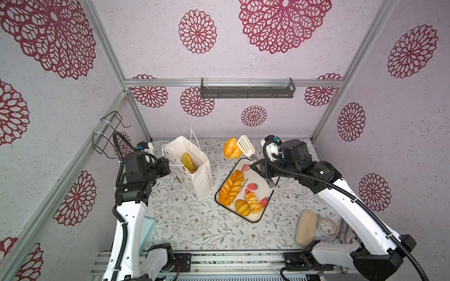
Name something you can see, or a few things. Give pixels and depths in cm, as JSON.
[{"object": "long braided orange bread", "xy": [230, 190], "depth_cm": 95.5}, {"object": "striped bread roll", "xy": [188, 163], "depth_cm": 95.5}, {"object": "twisted bread", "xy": [255, 206], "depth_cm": 88.2}, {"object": "white paper bag", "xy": [185, 158], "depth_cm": 96.3}, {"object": "yellow bun", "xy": [242, 207], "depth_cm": 87.2}, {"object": "small round patterned dish", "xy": [328, 231], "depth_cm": 84.6}]
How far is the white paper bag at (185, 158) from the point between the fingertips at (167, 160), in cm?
21.9
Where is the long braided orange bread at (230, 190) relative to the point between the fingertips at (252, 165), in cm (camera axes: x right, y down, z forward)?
-8.0, 15.0, 26.5
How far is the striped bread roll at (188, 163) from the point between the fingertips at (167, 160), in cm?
21.6
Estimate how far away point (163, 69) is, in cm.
90.6
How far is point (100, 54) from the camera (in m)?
0.791
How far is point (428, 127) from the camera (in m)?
0.583
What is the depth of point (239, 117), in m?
1.156
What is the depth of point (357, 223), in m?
0.420
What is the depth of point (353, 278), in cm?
72.5
